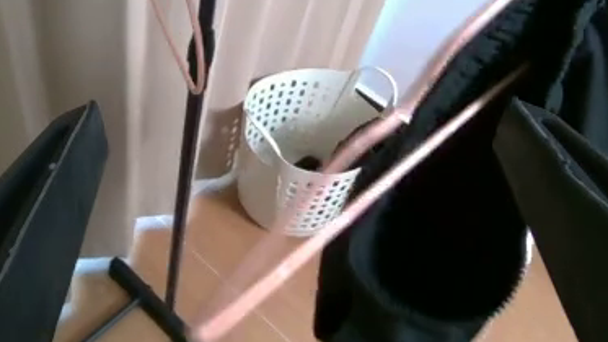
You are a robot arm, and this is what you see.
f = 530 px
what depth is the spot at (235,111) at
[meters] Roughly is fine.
1.37 meters
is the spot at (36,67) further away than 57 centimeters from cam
yes
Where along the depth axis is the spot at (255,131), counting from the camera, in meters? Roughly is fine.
1.32 meters
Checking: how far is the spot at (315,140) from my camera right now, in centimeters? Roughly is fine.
169 centimeters
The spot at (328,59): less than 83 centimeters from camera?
no
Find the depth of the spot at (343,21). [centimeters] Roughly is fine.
152 centimeters
